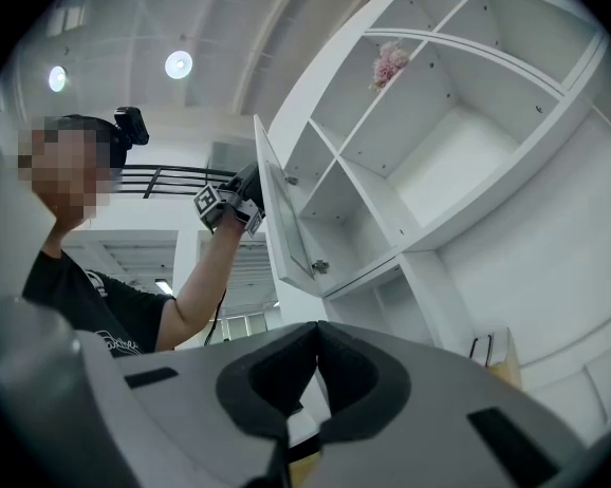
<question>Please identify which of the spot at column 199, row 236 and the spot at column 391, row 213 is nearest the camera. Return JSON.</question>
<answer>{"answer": "spot at column 391, row 213"}</answer>
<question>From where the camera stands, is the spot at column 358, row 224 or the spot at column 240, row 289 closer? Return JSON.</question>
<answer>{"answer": "spot at column 358, row 224"}</answer>
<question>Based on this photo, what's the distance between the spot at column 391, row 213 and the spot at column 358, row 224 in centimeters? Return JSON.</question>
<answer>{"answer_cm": 30.1}</answer>
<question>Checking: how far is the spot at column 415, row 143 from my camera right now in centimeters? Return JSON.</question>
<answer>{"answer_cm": 39.6}</answer>
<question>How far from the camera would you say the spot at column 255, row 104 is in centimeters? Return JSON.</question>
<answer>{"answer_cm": 331.6}</answer>
